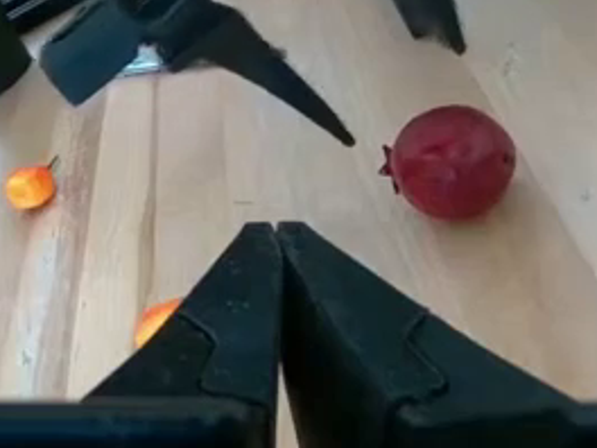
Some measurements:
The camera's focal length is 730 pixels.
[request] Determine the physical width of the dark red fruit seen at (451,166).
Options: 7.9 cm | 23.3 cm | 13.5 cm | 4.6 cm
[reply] 4.6 cm
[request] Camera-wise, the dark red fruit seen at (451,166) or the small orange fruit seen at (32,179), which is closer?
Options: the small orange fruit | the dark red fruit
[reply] the dark red fruit
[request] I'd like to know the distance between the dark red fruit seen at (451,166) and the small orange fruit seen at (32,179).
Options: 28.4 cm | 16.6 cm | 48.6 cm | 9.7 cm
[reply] 28.4 cm
